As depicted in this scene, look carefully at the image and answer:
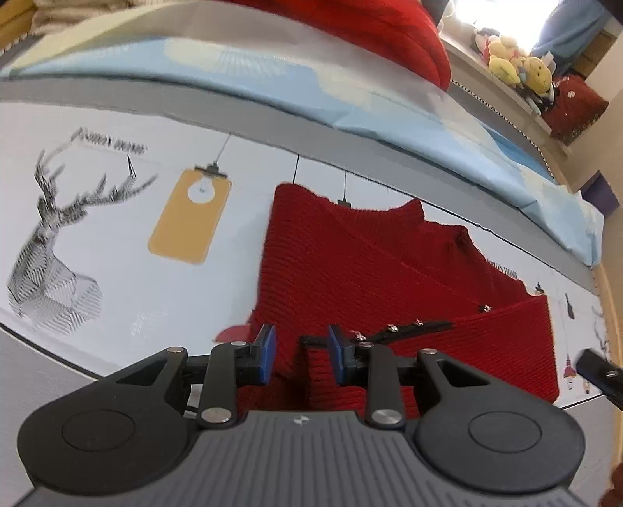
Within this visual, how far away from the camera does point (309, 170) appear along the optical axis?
1.186ft

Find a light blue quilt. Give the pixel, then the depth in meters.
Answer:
(272,89), 0.407 meters

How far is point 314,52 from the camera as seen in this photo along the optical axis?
46.0 centimetres

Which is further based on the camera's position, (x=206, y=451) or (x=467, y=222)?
(x=467, y=222)

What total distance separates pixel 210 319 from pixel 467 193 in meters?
0.488

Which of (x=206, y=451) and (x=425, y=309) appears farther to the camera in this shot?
(x=425, y=309)

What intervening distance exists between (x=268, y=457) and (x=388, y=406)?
3.3cm

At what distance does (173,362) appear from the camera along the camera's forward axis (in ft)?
0.273

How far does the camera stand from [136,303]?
0.721 ft

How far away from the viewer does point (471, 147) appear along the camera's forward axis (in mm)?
528

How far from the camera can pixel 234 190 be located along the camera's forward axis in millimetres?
307

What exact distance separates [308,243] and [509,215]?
509 millimetres

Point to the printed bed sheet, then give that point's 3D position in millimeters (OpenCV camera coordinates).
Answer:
(116, 273), at (-170, 10, 224)

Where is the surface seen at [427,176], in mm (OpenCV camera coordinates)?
(211, -144, 448)

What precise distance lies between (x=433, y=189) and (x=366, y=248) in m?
0.228

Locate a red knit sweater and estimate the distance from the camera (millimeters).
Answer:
(370, 265), 294 millimeters

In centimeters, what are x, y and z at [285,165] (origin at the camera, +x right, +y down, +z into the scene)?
(-2.3, -12.0, 35.1)

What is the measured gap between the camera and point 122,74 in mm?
339

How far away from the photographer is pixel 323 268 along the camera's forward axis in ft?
0.877

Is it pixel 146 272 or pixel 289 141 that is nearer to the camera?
pixel 146 272
